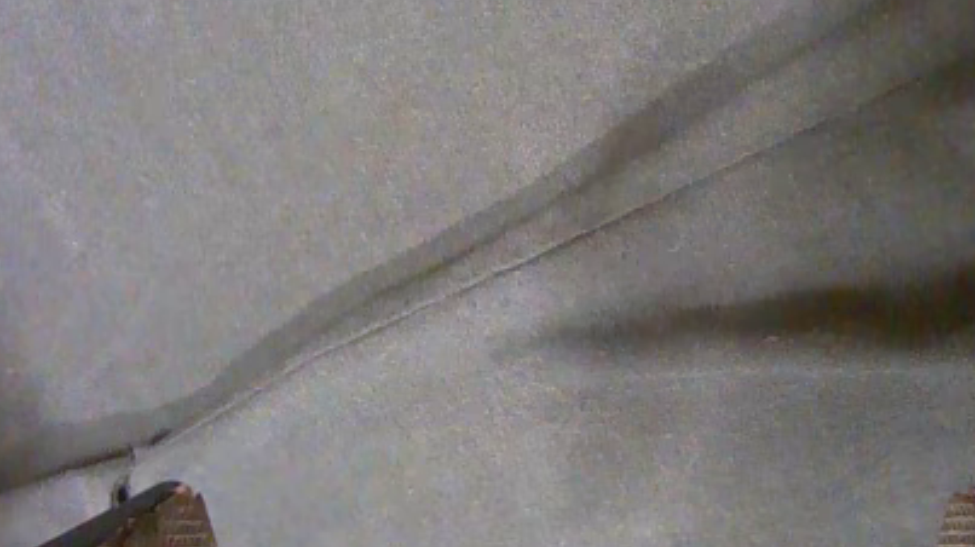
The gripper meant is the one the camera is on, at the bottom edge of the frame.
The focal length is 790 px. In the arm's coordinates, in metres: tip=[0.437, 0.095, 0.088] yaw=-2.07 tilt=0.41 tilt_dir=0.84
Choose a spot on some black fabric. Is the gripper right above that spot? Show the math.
Black fabric: pixel (593, 192)
Going straight down, the gripper lands at: (737, 268)
Offset right in the picture ≈ -0.034 m
Offset up in the picture ≈ 0.013 m
Picture right, in the arm's axes = (cos(yaw), sin(yaw)) = (cos(-2.07), sin(-2.07)) = (-0.479, -0.878)
Picture up, in the arm's axes = (-sin(yaw), cos(yaw)) = (0.878, -0.479)
Move = offset right × picture right + offset up × picture up = -0.034 × (-0.479, -0.878) + 0.013 × (0.878, -0.479) = (0.028, 0.024) m
Target = tip + move = (0.437, 0.095) + (0.028, 0.024) = (0.465, 0.119) m
Length of the move = √(0.028² + 0.024²) = 0.037 m
Lined up (within 0.02 m)? 0.037 ≥ 0.02, so no
